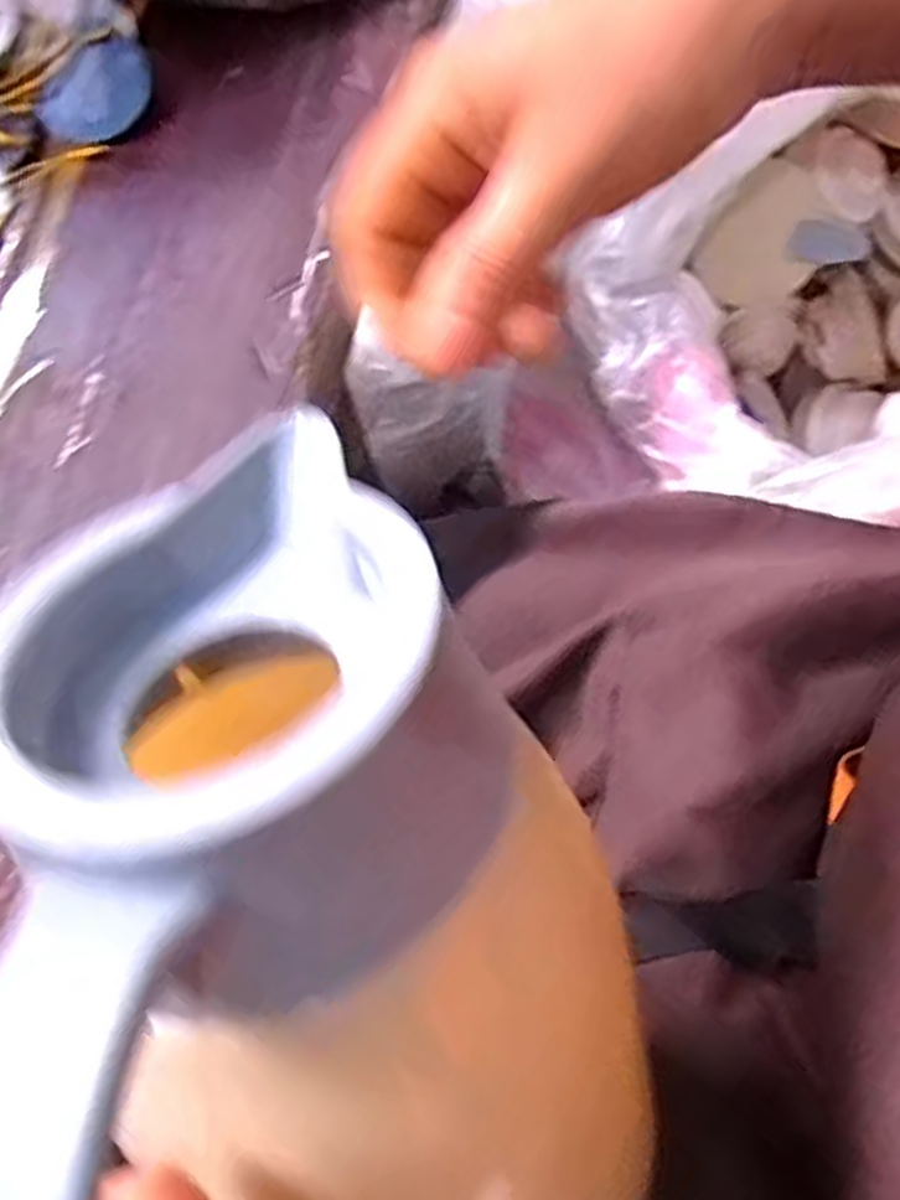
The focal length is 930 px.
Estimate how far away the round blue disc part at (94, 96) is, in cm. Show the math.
Opposite edges: (40, 99), (152, 99)
Actual span ≈ 4.7 cm
Apparent span = 152 - 40 = 112 px
Depth = focal length * actual span / apparent span = 930 * 4.7 / 112 = 39.0 cm
